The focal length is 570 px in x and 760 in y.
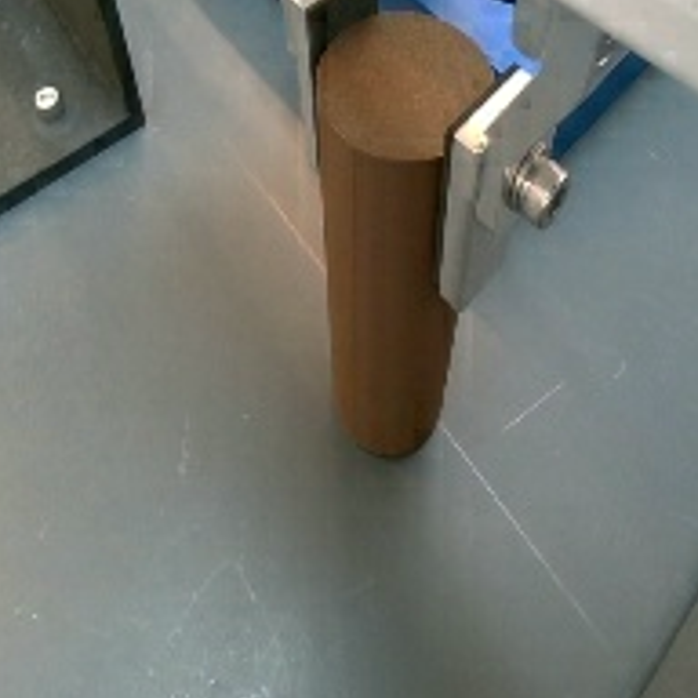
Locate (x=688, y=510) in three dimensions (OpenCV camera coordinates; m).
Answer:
(0.118, 0.042, 0.192)

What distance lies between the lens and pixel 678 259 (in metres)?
0.23

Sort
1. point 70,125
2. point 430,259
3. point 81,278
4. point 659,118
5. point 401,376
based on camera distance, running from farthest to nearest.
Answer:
point 659,118, point 70,125, point 81,278, point 401,376, point 430,259

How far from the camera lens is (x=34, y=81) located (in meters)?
0.25

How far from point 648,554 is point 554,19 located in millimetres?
145

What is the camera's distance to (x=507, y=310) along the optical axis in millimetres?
222

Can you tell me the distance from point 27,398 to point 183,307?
57 mm

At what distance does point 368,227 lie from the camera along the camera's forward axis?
0.13 m

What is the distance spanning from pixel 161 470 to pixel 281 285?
0.07 meters

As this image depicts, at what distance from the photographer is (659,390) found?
21.0 cm

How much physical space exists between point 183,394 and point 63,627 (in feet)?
0.21

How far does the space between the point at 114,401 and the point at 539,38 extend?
164 mm

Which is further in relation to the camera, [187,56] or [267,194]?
[187,56]

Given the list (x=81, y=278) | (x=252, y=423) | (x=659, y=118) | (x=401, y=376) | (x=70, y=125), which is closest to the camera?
(x=401, y=376)

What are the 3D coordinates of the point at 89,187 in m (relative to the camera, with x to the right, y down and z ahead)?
(-0.109, -0.051, 0.239)

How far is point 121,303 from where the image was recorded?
0.22 m

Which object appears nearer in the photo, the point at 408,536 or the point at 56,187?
the point at 408,536

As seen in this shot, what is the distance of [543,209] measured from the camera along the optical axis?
107 millimetres

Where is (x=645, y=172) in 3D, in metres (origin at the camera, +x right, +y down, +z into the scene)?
(0.138, -0.062, 0.255)

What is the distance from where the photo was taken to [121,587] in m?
0.18

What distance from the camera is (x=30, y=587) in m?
0.18

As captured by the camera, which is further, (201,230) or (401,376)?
(201,230)

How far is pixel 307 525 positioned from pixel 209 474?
0.116 ft
